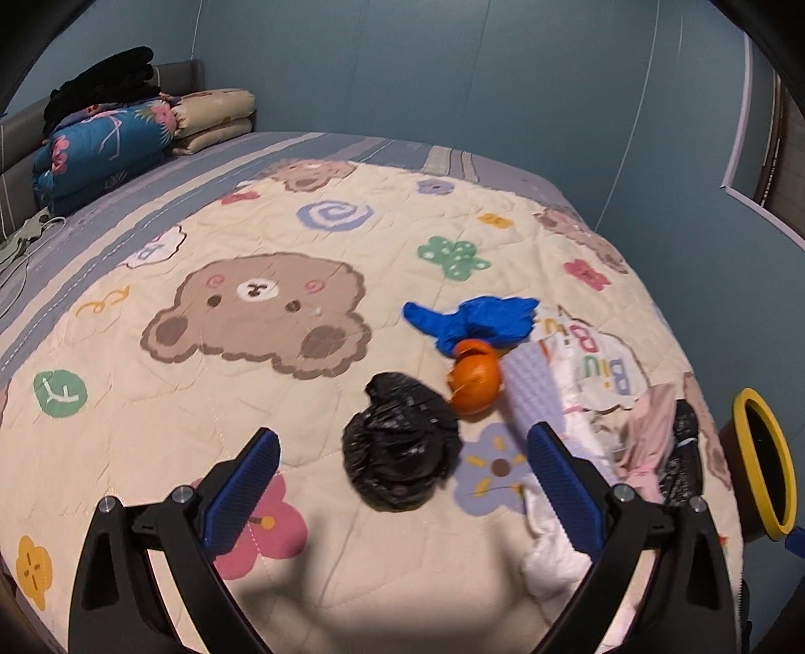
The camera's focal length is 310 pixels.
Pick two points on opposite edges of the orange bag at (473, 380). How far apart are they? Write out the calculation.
Real span ≈ 6.0 cm
Edges: (468, 339), (478, 413)
Span in pixels = sqrt((478 - 468)^2 + (413 - 339)^2) = 75 px
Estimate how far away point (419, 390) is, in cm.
19.5
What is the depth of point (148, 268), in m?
0.289
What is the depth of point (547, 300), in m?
0.356
